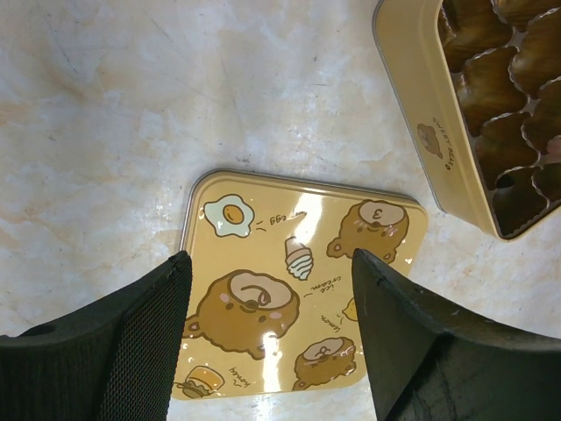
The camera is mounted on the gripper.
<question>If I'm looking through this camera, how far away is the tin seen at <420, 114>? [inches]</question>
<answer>Around 9.8 inches.</answer>
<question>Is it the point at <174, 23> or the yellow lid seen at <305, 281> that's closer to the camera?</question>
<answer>The point at <174, 23> is the nearer one.</answer>
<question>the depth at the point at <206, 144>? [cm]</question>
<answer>It's 23.4 centimetres away.</answer>
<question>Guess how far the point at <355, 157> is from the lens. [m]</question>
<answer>I'd estimate 0.272 metres.</answer>
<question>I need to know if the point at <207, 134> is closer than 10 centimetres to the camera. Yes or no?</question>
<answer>No.</answer>
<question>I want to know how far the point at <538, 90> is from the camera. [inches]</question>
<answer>That's 9.4 inches.</answer>
